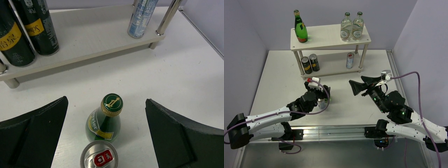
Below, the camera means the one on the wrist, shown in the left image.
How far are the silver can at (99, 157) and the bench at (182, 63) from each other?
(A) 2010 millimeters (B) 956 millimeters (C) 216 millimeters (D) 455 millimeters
D

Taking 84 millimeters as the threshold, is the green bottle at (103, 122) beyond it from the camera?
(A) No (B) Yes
B

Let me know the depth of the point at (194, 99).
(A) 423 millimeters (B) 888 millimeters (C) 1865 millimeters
A

